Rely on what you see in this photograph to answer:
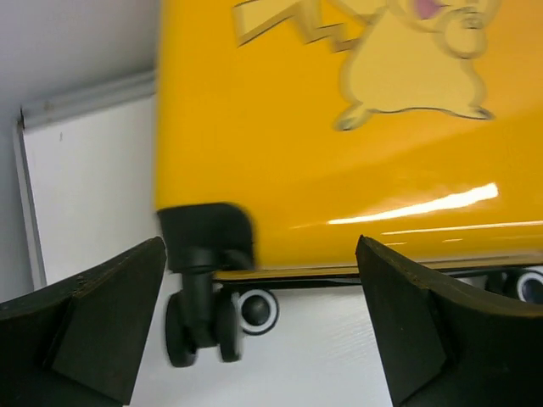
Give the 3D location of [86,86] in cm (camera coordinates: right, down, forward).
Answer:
(-28.8, -18.1, 51.5)

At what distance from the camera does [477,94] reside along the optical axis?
9.13 inches

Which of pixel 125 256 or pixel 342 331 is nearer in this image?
pixel 125 256

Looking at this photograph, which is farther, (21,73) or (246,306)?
(21,73)

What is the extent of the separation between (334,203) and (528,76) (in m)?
0.169

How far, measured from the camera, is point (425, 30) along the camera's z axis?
24.6cm

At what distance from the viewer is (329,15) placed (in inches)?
9.89

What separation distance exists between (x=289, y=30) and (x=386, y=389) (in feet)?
1.291

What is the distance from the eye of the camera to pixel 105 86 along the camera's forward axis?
51.6 centimetres

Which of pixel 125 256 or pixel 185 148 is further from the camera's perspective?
pixel 185 148

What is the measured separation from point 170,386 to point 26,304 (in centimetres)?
37.3

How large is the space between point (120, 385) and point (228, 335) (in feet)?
0.384

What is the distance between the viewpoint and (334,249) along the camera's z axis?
215mm

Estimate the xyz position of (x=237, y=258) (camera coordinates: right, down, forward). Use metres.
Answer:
(-0.022, 0.034, 0.206)

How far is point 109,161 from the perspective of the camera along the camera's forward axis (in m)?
0.476

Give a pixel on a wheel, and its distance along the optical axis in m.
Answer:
[199, 326], 0.214 m

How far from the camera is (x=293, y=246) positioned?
0.214 metres

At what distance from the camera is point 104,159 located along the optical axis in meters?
0.477
